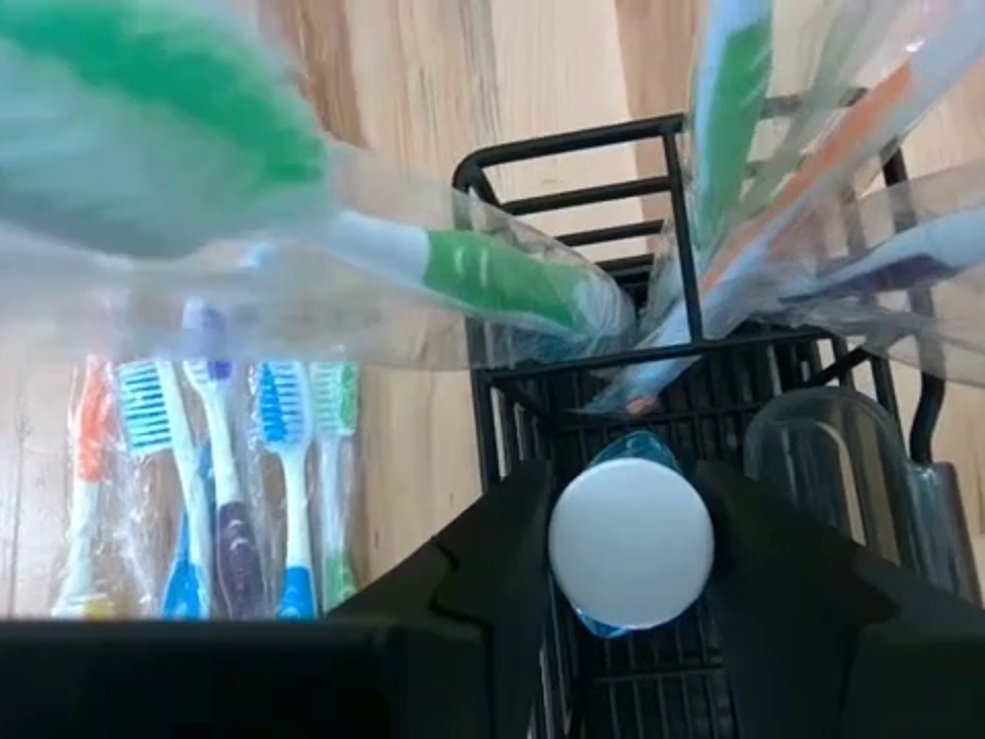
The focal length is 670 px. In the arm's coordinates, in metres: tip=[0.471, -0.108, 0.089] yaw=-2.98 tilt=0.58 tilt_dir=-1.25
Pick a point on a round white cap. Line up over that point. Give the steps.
Round white cap: pixel (631, 540)
Where the gripper would land: (625, 484)
Error right in the image ~ 0.001 m
Error up in the image ~ -0.008 m
Image right, in the arm's axes = (cos(yaw), sin(yaw)) = (cos(-2.98), sin(-2.98)) = (-0.987, -0.161)
Image up, in the arm's axes = (-sin(yaw), cos(yaw)) = (0.161, -0.987)
Move = error right * image right + error up * image up = 0.001 * (-0.987, -0.161) + (-0.008) * (0.161, -0.987) = (-0.002, 0.008) m
Target = tip + move = (0.471, -0.108) + (-0.002, 0.008) = (0.469, -0.100) m
Distance to move = sqrt((-0.002)**2 + 0.008**2) = 0.008 m
Lined up before the move (within 0.02 m)? 0.008 < 0.02, so yes
